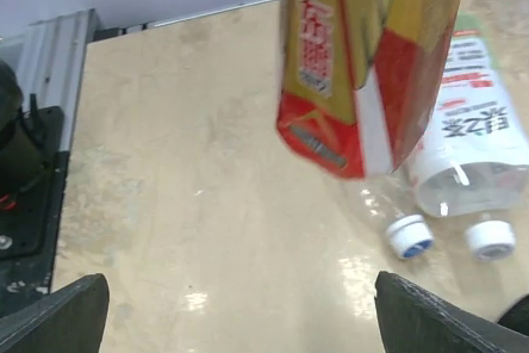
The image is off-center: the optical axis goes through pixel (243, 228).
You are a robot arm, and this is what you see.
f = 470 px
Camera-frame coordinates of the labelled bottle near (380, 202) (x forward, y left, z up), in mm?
410, -120, 23

